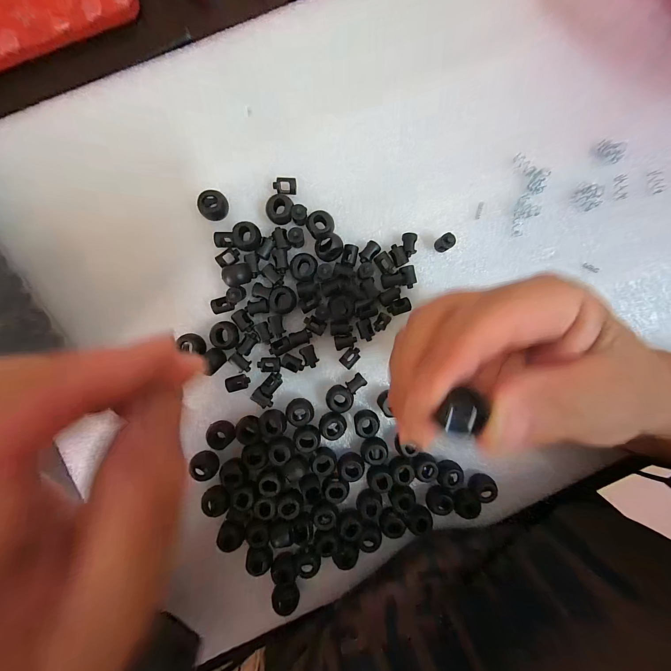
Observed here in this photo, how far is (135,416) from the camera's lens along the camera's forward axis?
73 mm

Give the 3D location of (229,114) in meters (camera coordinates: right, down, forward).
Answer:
(-0.070, -0.146, 0.186)

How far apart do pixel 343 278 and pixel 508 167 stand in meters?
0.14

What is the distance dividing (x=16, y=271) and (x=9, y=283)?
0.01 metres

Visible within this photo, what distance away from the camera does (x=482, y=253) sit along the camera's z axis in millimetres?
196

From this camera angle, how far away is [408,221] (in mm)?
192

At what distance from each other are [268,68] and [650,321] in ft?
1.04

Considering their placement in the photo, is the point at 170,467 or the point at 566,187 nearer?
the point at 170,467

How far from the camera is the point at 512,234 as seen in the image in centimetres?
19.5

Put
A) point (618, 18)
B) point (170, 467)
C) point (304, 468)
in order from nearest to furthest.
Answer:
point (170, 467) → point (304, 468) → point (618, 18)

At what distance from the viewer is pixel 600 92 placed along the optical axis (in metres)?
0.20

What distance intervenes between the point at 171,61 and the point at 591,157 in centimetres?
28.8

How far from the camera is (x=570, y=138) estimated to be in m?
0.19

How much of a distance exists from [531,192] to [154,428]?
0.25 metres

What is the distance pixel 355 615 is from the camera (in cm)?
16.2

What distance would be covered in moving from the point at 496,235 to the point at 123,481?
0.23 metres

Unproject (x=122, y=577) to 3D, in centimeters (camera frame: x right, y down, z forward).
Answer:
(-5.2, 5.9, 6.9)

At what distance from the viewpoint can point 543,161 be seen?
0.19m

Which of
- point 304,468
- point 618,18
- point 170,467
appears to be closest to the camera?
point 170,467

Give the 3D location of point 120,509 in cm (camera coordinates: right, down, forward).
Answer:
(-5.2, 4.2, 6.9)

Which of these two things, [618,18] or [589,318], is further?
[618,18]

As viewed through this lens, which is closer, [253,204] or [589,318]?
[589,318]

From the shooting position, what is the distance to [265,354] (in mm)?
184
